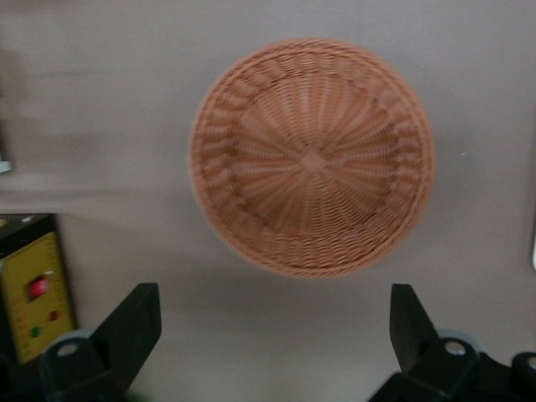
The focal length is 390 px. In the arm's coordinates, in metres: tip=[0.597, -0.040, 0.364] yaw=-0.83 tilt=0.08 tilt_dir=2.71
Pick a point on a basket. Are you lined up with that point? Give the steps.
Basket: at (312, 161)
Spot straight below the gripper: (317, 151)
Error right in the picture ≈ -0.006 m
Error up in the picture ≈ -0.013 m
Picture right, in the arm's axes = (cos(yaw), sin(yaw)) = (cos(-0.83), sin(-0.83)) = (0.675, -0.738)
Picture up, in the arm's axes = (-sin(yaw), cos(yaw)) = (0.738, 0.675)
Move = error right × picture right + error up × picture up = -0.006 × (0.675, -0.738) + (-0.013) × (0.738, 0.675) = (-0.014, -0.004) m
Target = tip + move = (0.597, -0.040) + (-0.014, -0.004) = (0.583, -0.044) m
Length of the move = √((-0.014)² + (-0.004)²) = 0.015 m
Lined up (within 0.02 m)? 0.015 < 0.02, so yes
